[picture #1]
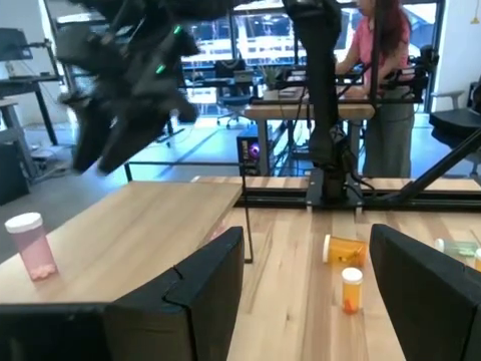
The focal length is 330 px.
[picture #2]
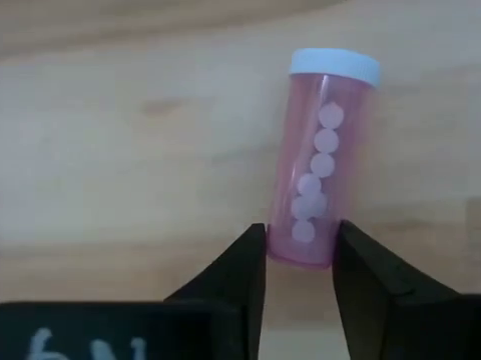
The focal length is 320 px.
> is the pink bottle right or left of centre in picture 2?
Right.
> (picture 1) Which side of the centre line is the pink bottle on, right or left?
Left.
